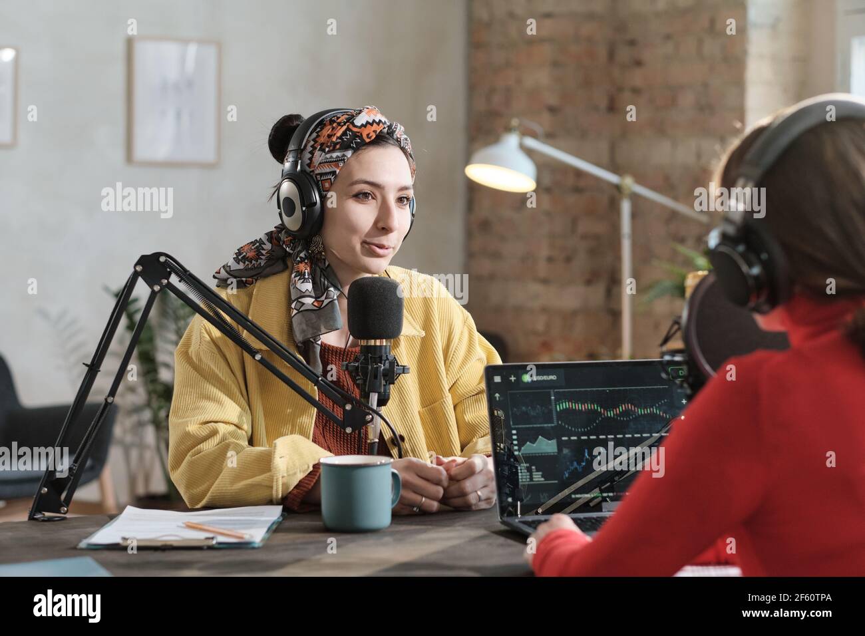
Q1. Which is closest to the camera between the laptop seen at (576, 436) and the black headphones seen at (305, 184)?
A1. laptop

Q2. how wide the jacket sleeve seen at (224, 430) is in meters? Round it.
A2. 0.2

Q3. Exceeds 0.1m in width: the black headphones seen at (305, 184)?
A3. Yes

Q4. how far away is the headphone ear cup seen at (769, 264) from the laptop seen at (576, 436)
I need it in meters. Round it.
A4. 0.5

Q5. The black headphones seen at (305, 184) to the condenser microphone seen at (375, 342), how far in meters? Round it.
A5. 0.4

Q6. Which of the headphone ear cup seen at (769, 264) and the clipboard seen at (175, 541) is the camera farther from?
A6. clipboard

